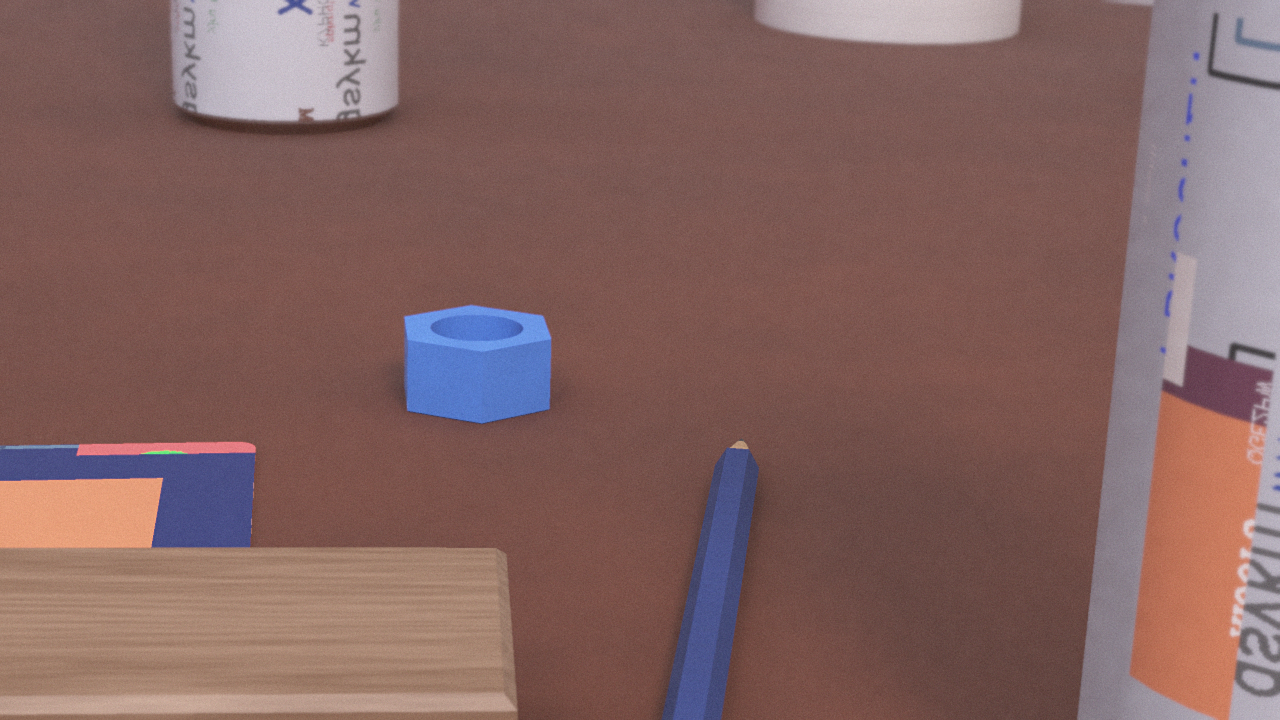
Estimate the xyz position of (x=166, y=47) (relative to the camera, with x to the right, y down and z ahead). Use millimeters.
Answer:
(-166, -109, 756)

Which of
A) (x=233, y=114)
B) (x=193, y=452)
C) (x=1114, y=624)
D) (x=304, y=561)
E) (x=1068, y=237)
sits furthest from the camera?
(x=233, y=114)

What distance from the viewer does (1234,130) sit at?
0.669ft

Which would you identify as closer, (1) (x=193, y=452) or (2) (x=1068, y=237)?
(1) (x=193, y=452)

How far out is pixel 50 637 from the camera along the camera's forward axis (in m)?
0.241

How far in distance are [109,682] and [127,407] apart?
0.526ft

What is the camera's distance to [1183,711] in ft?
0.721

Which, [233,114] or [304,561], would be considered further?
[233,114]

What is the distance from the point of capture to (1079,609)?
315mm

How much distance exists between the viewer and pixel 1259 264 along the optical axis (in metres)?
0.204

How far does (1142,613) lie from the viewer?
223 millimetres

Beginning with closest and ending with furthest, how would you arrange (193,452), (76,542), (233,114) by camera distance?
(76,542) → (193,452) → (233,114)

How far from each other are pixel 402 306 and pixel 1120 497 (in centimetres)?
25.0

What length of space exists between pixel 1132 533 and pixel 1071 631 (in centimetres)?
8.6

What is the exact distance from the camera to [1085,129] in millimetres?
671

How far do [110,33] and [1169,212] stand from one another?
2.054ft

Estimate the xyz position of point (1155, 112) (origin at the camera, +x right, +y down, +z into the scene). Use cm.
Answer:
(5.2, -2.5, 21.6)

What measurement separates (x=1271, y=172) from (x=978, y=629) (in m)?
0.119

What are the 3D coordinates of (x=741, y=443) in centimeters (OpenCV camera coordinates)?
(1.7, 1.4, 36.3)

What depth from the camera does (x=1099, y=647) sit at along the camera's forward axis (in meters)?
0.233

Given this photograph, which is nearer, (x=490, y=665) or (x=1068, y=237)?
(x=490, y=665)

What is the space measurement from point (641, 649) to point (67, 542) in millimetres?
91

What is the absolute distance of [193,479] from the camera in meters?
0.350
